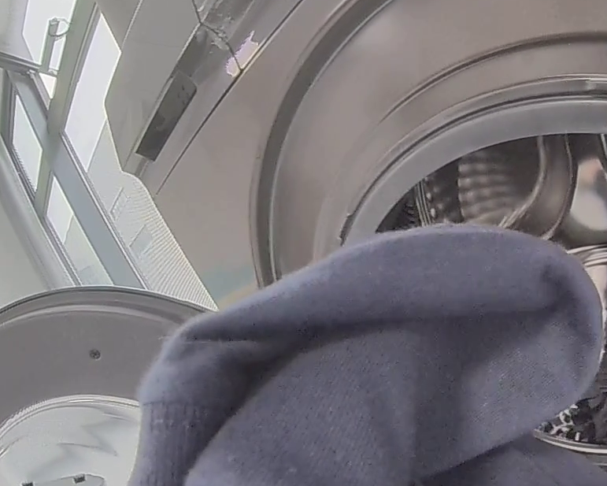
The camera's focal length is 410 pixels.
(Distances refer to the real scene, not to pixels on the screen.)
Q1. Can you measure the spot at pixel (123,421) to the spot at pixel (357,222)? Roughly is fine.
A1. 9 inches.

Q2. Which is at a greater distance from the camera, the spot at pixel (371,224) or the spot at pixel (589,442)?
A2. The spot at pixel (589,442).

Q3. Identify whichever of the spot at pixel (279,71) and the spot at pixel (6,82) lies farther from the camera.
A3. The spot at pixel (6,82).

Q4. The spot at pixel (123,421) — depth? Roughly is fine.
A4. 12 inches.

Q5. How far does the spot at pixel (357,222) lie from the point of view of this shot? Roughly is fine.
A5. 10 inches.

